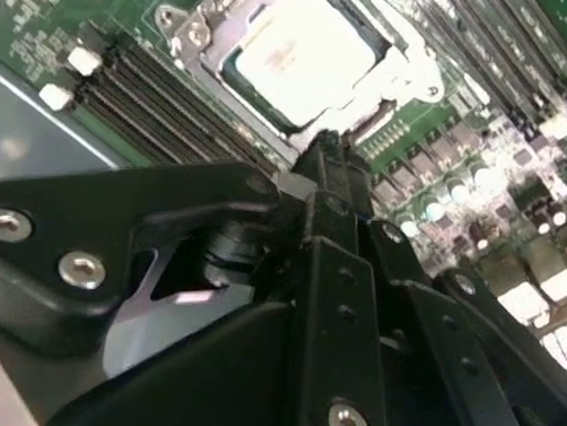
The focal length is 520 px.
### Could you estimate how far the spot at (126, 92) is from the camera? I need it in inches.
It's 8.5 in away.

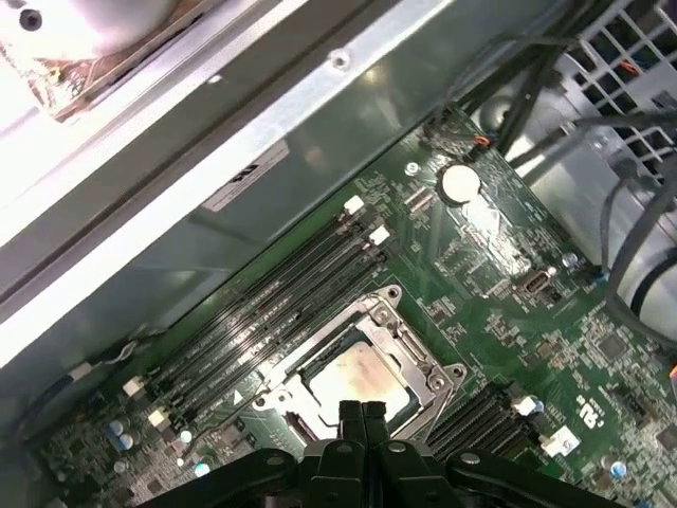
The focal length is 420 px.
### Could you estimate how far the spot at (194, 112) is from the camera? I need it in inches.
It's 3.3 in away.

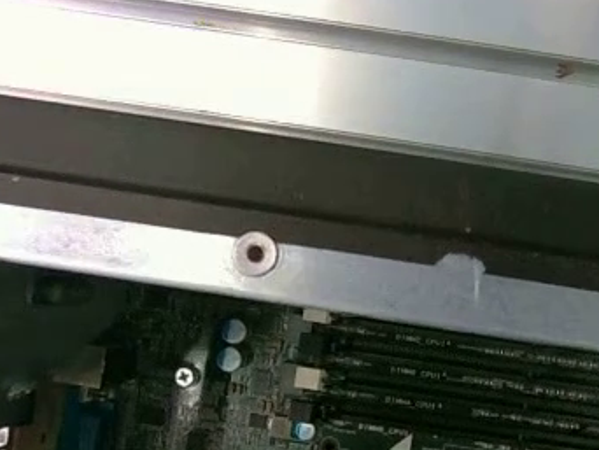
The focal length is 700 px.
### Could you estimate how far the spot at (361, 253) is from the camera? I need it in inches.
It's 3.1 in away.

